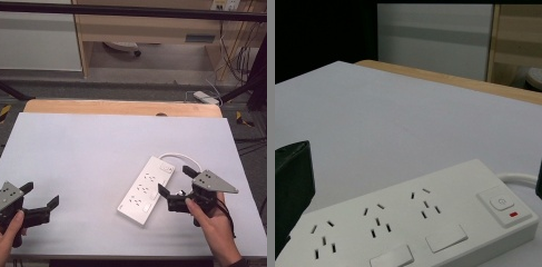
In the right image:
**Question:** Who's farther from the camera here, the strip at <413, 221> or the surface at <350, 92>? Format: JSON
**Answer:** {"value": "surface at <350, 92>"}

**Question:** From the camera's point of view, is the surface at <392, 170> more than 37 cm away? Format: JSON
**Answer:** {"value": false}

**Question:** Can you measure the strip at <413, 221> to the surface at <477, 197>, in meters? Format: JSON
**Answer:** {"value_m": 0.060}

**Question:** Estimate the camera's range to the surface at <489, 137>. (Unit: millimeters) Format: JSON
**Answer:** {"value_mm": 328}

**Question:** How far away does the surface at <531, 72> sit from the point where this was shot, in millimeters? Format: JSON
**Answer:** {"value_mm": 1810}

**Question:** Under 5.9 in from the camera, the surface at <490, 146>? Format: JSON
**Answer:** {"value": false}

